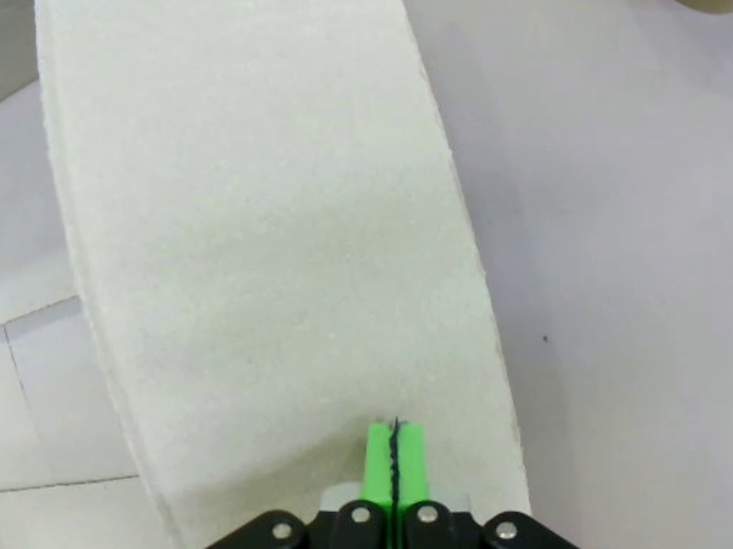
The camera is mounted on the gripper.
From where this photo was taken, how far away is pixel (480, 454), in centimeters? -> 14.0 centimeters
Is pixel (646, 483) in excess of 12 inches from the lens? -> no
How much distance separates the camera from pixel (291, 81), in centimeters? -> 13.1 centimeters
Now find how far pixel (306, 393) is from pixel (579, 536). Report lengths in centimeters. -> 19.0 centimeters
